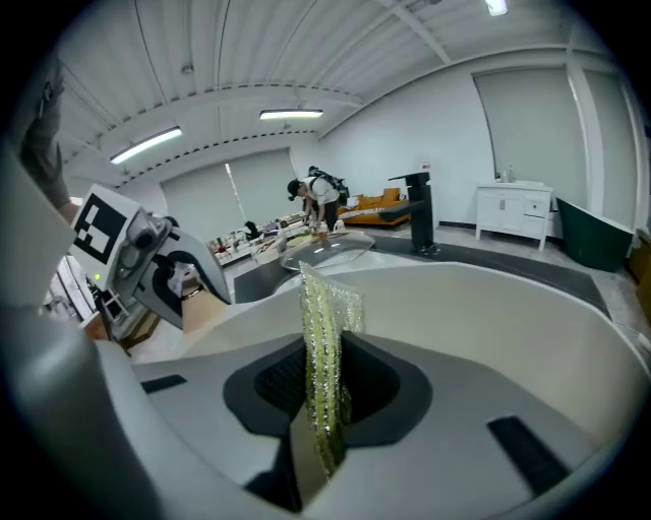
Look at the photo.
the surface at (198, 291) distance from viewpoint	14.9 centimetres.
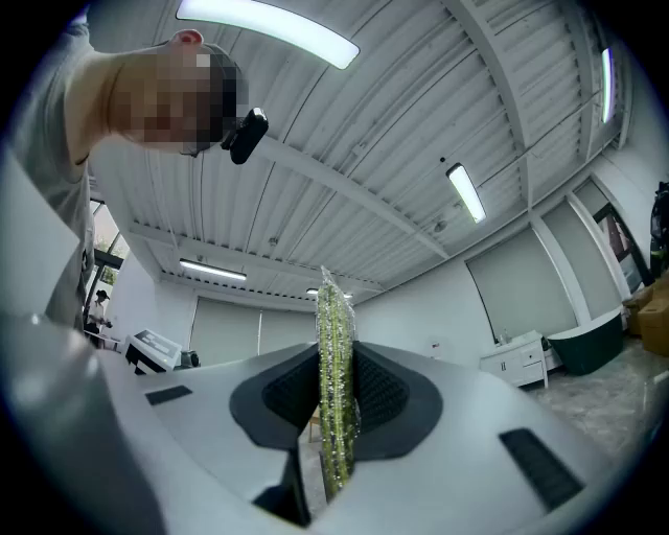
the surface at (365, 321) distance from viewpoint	466.5 centimetres.
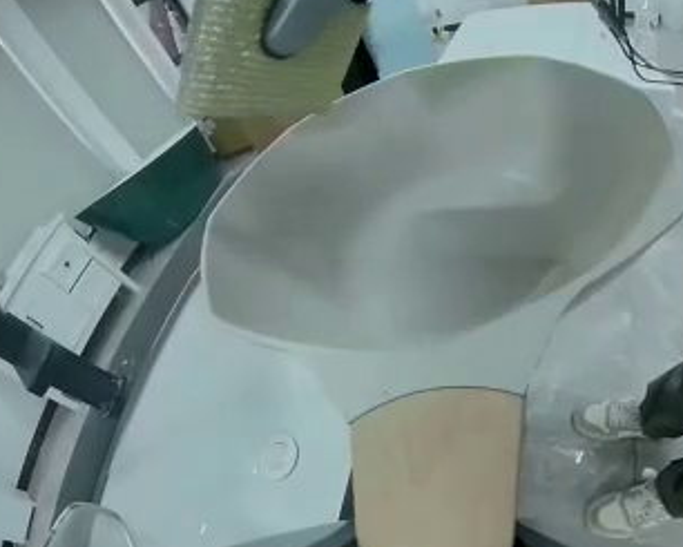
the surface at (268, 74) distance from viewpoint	21.4 centimetres.
